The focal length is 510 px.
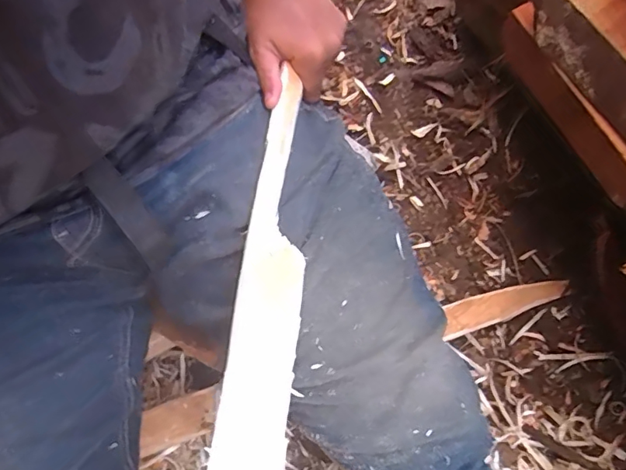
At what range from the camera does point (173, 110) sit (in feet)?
1.31

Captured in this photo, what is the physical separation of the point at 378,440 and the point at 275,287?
13.6 centimetres

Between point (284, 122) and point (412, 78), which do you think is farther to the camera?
point (412, 78)

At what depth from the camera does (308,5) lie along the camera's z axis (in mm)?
443

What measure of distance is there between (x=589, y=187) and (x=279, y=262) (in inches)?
15.60

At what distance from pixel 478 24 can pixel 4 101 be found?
0.53 m

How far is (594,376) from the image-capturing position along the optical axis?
0.57 m

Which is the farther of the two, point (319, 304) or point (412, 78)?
point (412, 78)

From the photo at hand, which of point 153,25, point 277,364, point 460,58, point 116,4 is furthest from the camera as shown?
point 460,58

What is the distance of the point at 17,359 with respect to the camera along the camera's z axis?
41.4 cm

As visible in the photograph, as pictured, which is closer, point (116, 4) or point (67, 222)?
point (116, 4)

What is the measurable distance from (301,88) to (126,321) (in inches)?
10.04

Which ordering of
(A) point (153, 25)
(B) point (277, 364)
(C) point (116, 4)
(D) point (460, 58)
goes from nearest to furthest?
(C) point (116, 4) < (A) point (153, 25) < (B) point (277, 364) < (D) point (460, 58)

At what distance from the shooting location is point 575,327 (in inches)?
22.90

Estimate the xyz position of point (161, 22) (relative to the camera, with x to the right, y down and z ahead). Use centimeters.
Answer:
(-8.7, -12.2, 32.1)

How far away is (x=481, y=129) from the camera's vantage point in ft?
2.13

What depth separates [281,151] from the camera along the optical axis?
0.42 metres

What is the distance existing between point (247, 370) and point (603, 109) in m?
0.33

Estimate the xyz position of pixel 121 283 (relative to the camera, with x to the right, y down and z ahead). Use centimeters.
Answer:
(-16.0, 4.4, 44.7)

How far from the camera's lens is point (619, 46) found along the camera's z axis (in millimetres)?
362

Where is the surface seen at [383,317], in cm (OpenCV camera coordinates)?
(5.4, 6.3, 37.8)

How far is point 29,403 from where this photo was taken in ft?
1.35

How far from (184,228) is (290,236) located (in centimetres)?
8.0
